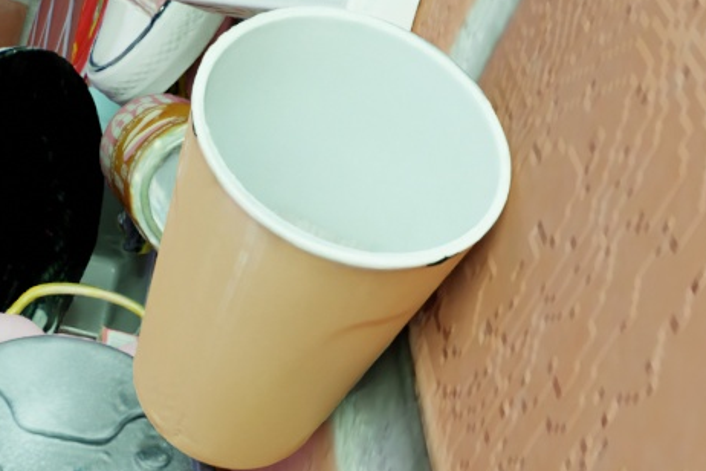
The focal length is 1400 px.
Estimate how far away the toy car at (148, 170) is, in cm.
74.2
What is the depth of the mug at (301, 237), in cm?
37.5
